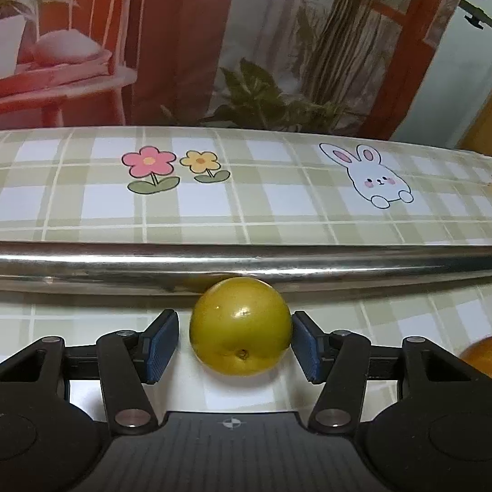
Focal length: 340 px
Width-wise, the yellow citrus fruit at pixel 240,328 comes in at 2in.
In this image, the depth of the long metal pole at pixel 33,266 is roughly 6in.
